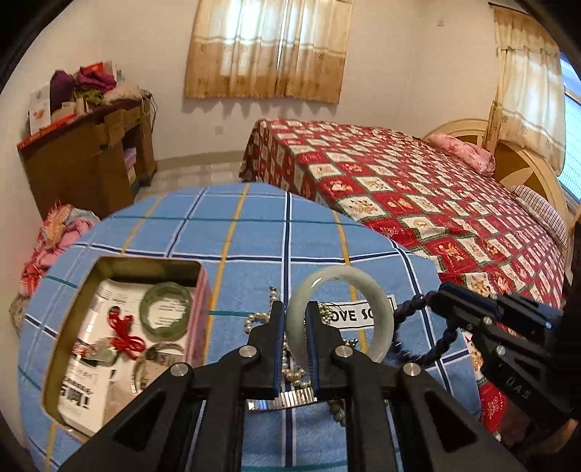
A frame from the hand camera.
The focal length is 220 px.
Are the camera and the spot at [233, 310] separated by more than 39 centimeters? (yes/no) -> No
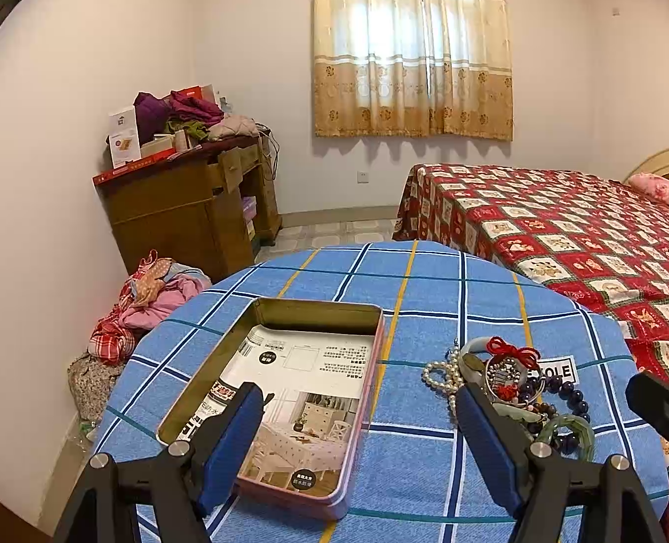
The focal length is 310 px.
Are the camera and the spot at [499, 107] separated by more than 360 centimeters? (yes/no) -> No
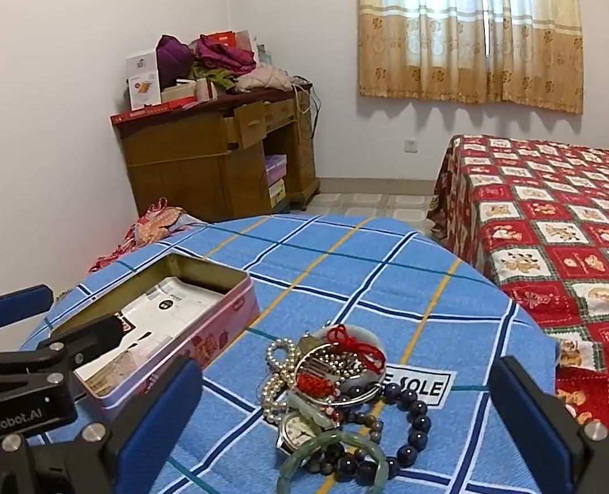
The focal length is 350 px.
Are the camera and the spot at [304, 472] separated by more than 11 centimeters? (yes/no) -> Yes
